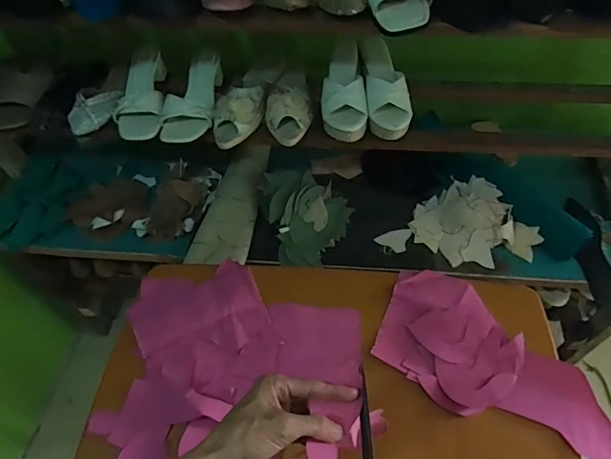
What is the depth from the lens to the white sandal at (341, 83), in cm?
87.2
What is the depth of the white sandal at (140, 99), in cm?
92.2
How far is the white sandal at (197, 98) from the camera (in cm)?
90.6
